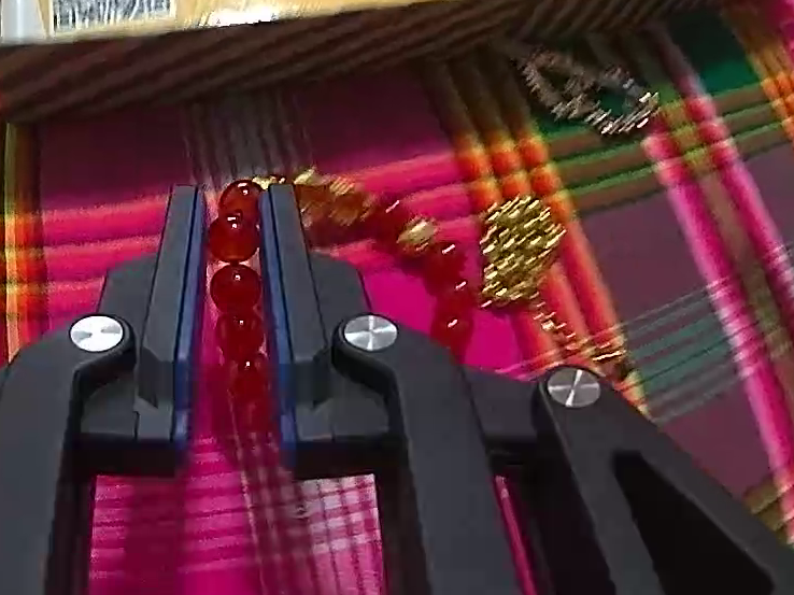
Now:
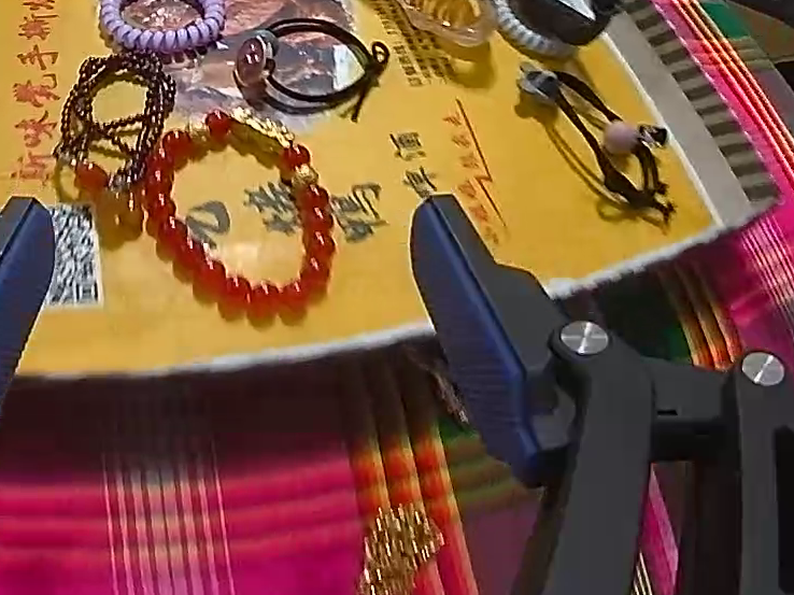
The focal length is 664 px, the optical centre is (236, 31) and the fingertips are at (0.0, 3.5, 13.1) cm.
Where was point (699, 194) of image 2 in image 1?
out of view
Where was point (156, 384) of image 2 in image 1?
[247, 47]
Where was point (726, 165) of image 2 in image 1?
out of view
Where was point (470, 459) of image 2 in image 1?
[574, 155]
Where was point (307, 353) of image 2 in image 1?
[398, 3]
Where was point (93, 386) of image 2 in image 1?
[180, 53]
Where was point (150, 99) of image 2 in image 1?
out of view
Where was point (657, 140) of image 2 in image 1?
out of view
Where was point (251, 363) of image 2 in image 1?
[343, 10]
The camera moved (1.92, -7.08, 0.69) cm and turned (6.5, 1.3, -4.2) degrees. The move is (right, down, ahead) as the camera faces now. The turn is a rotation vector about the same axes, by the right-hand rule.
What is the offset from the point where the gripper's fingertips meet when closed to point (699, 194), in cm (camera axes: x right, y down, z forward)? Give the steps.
In image 1: out of view, so can't triangulate
Estimated depth ≈ 24.6 cm
Right of the camera ≈ 21.5 cm
Down from the camera ≈ 7.6 cm
From the fingertips = (right, down, depth) - fingertips = (21.5, 7.6, 24.6) - (0.0, 3.5, 13.1) = (21.5, 4.1, 11.5) cm
Between the fingers? no
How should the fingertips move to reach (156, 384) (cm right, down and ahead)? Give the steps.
In image 1: (247, 47)
Lens distortion: too large to triangulate
Estimated depth ≈ 15.9 cm
Right of the camera ≈ -2.1 cm
Down from the camera ≈ 9.5 cm
From the fingertips = (right, down, depth) - fingertips = (-2.1, 9.5, 15.9) - (0.0, 3.5, 13.1) = (-2.1, 6.0, 2.8) cm
Between the fingers? no
